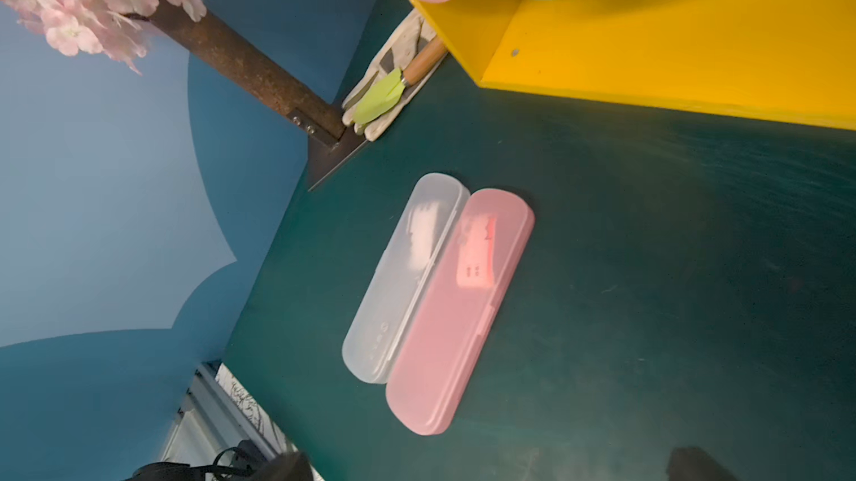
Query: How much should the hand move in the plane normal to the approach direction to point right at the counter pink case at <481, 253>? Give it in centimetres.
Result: left by 0.6 cm / down by 6.6 cm
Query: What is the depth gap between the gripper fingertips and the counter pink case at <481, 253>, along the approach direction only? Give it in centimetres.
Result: 25.7 cm
